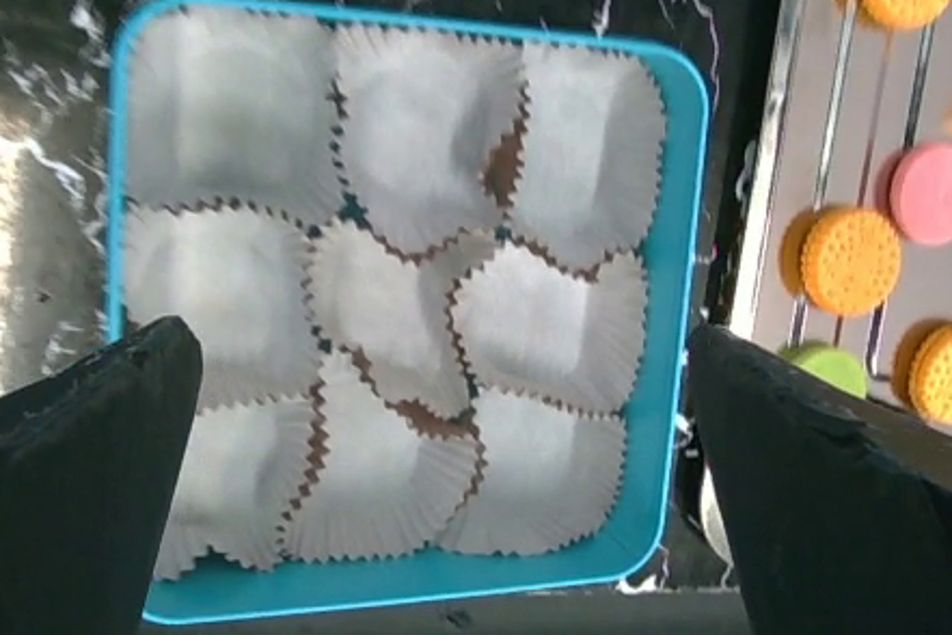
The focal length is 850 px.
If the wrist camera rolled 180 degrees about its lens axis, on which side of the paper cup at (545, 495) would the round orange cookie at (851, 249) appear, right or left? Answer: Left.
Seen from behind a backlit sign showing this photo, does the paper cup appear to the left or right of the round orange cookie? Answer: Right.
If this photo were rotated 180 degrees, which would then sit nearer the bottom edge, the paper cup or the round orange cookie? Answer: The round orange cookie.
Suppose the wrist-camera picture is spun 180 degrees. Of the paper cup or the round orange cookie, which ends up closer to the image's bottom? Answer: The round orange cookie.
